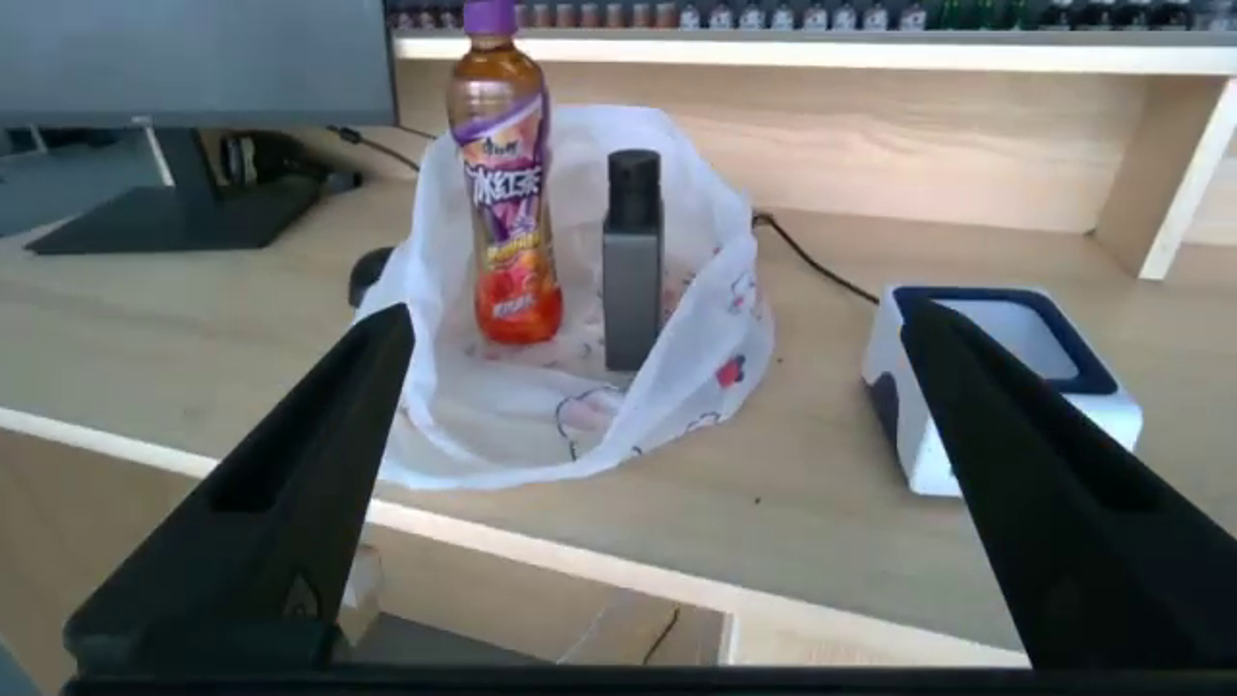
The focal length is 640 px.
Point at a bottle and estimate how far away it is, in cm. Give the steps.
Pixel: (495, 89)
Edges: (465, 174), (546, 168)
Size in the image = √((546 − 465)² + (174 − 168)²) = 81 px
True size ≈ 5.2 cm
Depth = focal length × true size / size in the image = 640 × 5.2 / 81 = 41.1 cm
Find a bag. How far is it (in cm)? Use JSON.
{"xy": [522, 408], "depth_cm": 40.0}
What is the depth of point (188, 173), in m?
0.70
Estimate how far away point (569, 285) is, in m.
0.55
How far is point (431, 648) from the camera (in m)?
1.29
